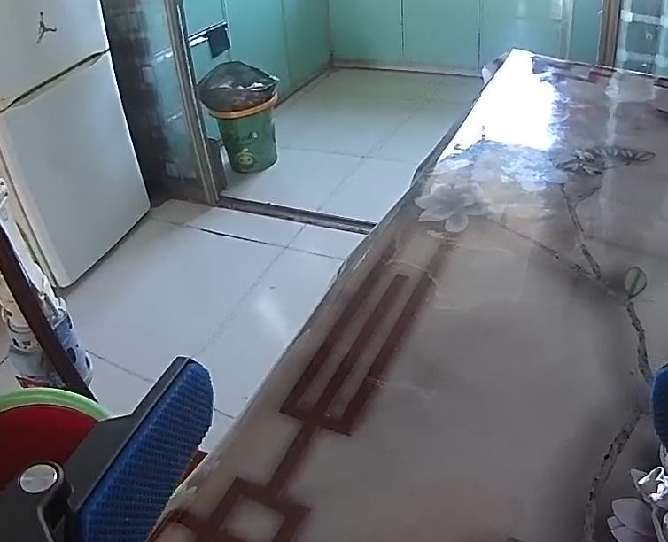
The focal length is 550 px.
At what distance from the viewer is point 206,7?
188.7 cm

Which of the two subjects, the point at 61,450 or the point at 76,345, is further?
the point at 76,345

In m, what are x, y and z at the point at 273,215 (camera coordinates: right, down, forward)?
(-0.202, -0.179, 1.793)

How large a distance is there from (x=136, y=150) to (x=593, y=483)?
1967mm

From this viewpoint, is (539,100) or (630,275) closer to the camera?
(630,275)

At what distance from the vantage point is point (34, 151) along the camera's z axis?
138.2 cm

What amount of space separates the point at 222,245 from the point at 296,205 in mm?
294

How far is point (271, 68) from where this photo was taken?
2.388m

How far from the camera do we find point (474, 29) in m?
2.409

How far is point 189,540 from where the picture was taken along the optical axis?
225 millimetres

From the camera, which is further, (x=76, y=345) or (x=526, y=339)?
(x=76, y=345)

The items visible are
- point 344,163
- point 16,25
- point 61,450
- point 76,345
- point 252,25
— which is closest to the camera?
point 61,450

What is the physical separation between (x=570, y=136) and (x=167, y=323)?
1.221 metres

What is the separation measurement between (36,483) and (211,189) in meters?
1.873

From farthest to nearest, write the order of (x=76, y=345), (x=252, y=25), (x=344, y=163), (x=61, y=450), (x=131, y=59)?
1. (x=252, y=25)
2. (x=344, y=163)
3. (x=131, y=59)
4. (x=76, y=345)
5. (x=61, y=450)

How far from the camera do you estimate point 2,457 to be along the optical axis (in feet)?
1.305

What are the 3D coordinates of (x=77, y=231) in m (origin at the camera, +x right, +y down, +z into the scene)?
(-0.821, -0.104, 1.595)

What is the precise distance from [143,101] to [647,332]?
1.843 metres

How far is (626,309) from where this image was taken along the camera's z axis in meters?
0.296

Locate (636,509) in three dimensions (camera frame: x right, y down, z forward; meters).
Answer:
(0.130, 0.113, 0.201)

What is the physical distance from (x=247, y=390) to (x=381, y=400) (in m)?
1.018

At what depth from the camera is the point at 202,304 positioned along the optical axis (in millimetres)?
1496

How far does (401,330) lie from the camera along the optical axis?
31.2cm
